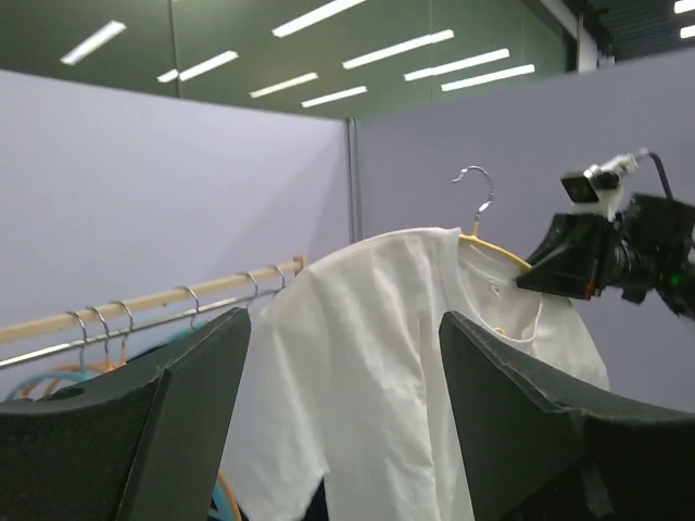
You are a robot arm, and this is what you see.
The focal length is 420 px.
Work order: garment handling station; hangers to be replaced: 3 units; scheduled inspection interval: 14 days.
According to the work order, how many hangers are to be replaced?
3 units

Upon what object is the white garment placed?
On a yellow hanger

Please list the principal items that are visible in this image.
The image shows a white garment on a yellow hanger, a clothes rail with several hangers, black gripper jaws, another robotic arm, partition walls and ceiling lights.

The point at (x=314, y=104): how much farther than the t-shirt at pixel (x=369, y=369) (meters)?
1.609 m.

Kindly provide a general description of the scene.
The scene shows an indoor space enclosed by plain, pale partition walls, with bright strip lights visible above. A black robotic gripper on the right is at a yellow hanger carrying a white garment, while a rail with additional hangers stands on the left. Two dark gripper jaws frame the foreground.

